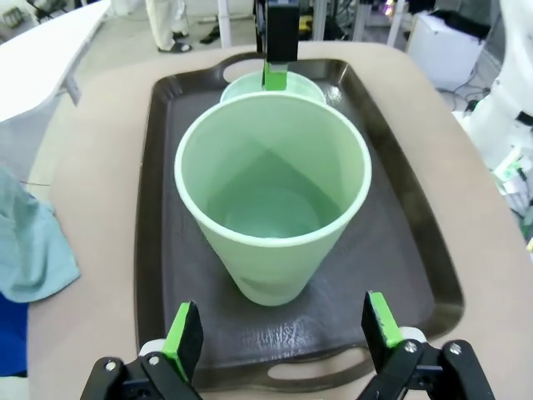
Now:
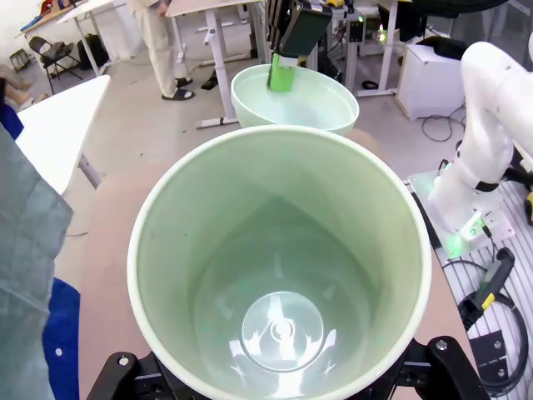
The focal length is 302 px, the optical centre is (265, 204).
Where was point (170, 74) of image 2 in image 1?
[166, 26]
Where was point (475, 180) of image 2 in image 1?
[516, 109]
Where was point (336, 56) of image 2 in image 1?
[342, 22]
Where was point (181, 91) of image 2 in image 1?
[179, 44]
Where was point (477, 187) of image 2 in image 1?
[518, 118]
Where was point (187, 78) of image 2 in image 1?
[184, 33]
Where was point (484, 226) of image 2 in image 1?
[519, 168]
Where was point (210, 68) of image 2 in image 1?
[210, 25]
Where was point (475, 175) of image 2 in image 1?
[517, 103]
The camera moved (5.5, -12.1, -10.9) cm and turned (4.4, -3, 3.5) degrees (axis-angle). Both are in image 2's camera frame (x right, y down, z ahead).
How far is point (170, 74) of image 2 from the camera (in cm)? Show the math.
Same point in image 1: (166, 26)
Lens distortion: too large to triangulate
Depth by eye: about 222.8 cm
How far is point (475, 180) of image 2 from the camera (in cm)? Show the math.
Same point in image 1: (516, 109)
Lens distortion: too large to triangulate
Depth by eye: about 48.2 cm
